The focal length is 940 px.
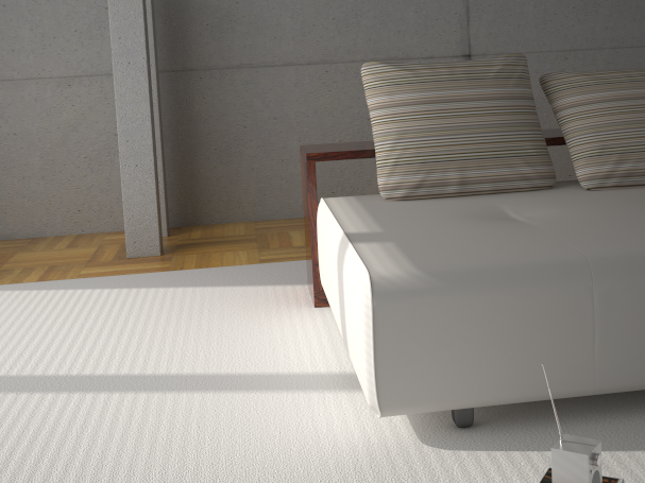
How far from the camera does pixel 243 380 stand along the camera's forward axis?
351 centimetres

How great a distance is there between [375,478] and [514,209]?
4.67ft

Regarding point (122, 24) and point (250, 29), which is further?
point (250, 29)

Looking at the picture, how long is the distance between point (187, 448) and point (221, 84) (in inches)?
156

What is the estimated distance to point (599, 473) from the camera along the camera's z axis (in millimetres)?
2263

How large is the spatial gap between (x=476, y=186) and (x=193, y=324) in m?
1.39

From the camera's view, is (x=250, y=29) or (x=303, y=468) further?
(x=250, y=29)

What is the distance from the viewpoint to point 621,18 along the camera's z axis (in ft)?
21.9

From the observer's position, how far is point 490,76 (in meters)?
4.18

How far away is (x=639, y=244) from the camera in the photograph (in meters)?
2.93

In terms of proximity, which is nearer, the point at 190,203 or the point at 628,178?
the point at 628,178

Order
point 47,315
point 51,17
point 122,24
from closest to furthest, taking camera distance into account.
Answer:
point 47,315 → point 122,24 → point 51,17

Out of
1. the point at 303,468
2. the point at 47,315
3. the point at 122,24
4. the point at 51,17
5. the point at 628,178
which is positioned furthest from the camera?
the point at 51,17

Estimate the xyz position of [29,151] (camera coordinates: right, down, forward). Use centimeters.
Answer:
(-200, -62, 648)

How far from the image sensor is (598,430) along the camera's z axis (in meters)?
2.87

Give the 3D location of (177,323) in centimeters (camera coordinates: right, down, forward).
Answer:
(-64, 36, 430)

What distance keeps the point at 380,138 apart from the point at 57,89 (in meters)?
3.16

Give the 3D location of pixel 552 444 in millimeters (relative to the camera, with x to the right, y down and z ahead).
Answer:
(671, 588, 2799)

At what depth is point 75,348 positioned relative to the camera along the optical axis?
4.02m

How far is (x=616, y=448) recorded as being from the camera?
8.99ft

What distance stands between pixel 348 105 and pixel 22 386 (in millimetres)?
3604

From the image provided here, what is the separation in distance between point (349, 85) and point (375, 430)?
3.98 meters

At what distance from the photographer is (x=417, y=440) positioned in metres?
2.90
